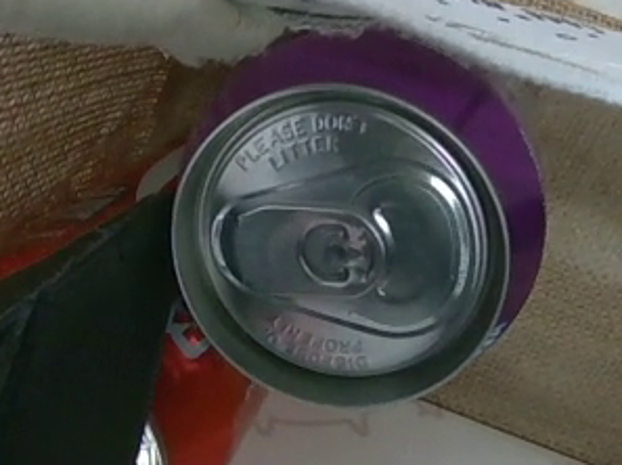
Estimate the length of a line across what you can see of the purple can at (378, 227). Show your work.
Physical size ≈ 5.6 cm
Opposite edges: (189, 159), (533, 284)
Size in pixels = sqrt((533 - 189)^2 + (284 - 159)^2) = 366 px
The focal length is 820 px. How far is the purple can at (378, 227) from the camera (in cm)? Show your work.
Depth = focal length * physical size / size in pixels = 820 * 5.6 / 366 = 12.5 cm
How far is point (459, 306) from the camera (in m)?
0.122
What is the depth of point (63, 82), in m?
0.156
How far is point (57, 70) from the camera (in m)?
0.152
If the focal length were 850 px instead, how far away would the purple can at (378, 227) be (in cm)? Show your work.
Depth = focal length * physical size / size in pixels = 850 * 5.6 / 366 = 13.0 cm
